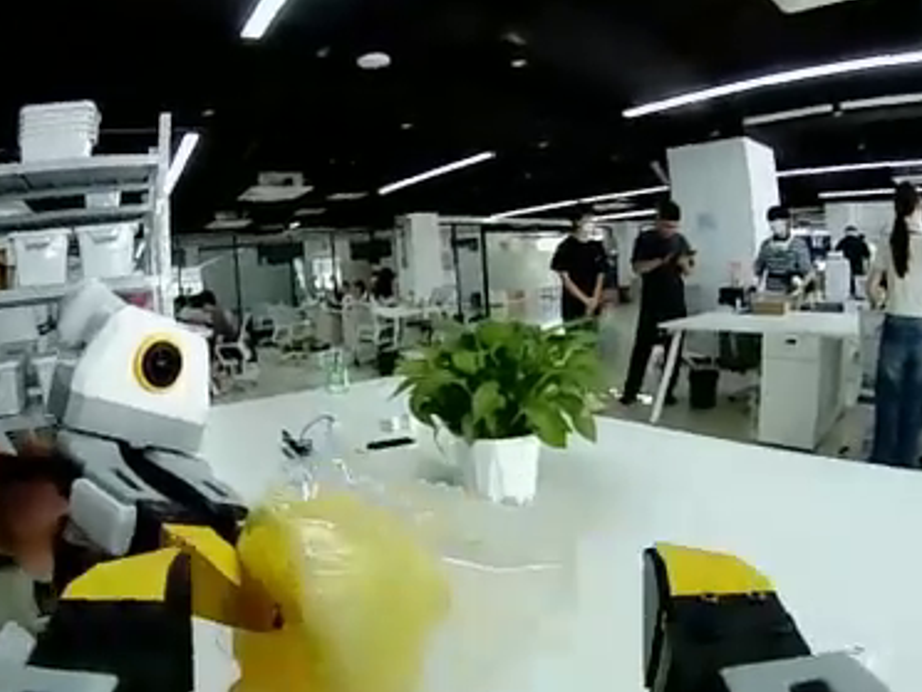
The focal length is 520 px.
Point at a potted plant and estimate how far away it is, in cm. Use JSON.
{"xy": [509, 385], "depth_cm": 82.8}
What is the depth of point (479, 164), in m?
5.658
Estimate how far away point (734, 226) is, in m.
4.515
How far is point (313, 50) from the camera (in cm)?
326.9
